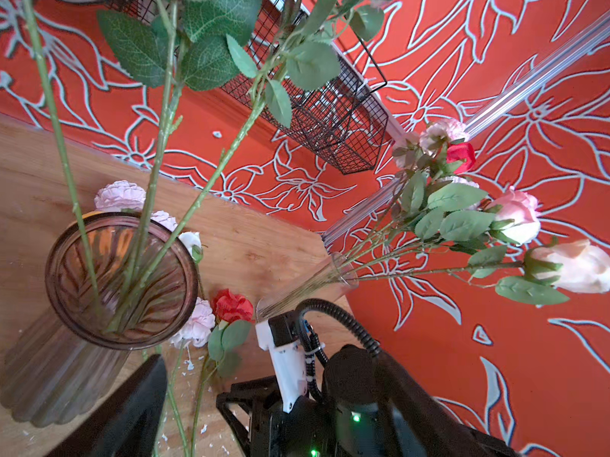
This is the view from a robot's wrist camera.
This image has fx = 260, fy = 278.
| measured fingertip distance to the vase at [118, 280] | 17.0 centimeters |
